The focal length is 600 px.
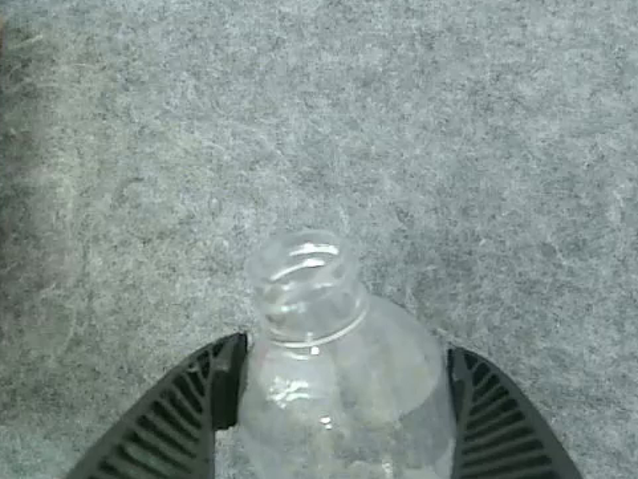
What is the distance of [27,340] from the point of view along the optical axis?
0.218 m

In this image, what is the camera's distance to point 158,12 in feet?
0.860

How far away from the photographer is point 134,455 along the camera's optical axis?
0.095 meters

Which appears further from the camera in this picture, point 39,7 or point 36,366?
point 39,7

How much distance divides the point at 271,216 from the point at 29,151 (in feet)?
0.335

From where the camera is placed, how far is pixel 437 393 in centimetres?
12.6

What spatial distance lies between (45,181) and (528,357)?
192mm

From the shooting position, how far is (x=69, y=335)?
217 mm

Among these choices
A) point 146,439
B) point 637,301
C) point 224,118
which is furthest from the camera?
point 224,118

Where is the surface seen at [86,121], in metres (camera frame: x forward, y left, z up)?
(0.247, 0.093, 0.047)

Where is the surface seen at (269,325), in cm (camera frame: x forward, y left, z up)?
(13.1, 1.1, -1.9)

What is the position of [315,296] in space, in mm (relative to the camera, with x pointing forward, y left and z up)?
(130, 1, -12)

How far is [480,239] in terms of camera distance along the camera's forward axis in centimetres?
21.4

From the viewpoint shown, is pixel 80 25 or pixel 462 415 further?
pixel 80 25

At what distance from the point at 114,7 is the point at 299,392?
0.684ft

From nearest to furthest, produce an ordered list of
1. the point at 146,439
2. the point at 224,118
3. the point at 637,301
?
the point at 146,439, the point at 637,301, the point at 224,118

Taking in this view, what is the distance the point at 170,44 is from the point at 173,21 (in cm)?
1.1

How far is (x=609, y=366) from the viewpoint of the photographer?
0.640ft

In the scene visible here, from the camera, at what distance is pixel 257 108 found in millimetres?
241

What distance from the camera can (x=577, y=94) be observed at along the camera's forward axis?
23.1 centimetres

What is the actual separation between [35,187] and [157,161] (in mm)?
48

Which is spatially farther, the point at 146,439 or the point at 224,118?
the point at 224,118

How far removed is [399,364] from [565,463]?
0.144 ft
